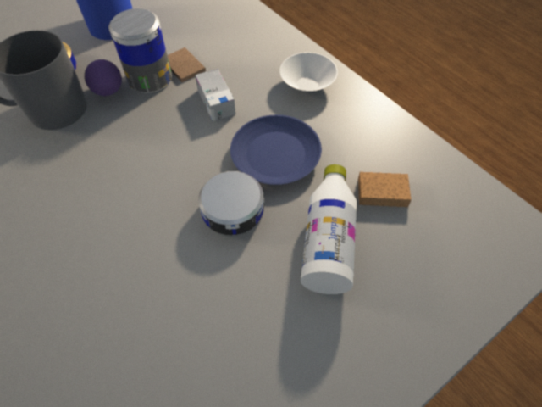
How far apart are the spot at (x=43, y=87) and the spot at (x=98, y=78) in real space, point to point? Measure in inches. 3.5
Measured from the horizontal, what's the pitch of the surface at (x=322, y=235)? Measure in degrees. 22
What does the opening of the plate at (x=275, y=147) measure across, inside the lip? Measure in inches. 5.0
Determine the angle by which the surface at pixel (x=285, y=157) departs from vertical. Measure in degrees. 90
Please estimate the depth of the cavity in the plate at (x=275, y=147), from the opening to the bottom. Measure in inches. 0.5
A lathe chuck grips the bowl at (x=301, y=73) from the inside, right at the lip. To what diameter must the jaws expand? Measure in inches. 3.5
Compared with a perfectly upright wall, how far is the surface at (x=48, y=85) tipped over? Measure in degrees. 0
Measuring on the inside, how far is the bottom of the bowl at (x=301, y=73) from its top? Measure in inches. 1.1
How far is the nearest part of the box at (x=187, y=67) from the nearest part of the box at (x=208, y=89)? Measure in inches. 1.2
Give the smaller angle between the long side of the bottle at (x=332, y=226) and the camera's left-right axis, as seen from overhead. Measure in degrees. 82
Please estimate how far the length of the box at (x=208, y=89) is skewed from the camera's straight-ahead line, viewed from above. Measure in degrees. 22
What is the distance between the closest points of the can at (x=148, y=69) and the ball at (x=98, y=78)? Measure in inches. 0.2
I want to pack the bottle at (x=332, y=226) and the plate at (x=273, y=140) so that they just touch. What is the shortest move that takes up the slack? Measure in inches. 0.8
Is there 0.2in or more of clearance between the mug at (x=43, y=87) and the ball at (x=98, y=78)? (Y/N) Y
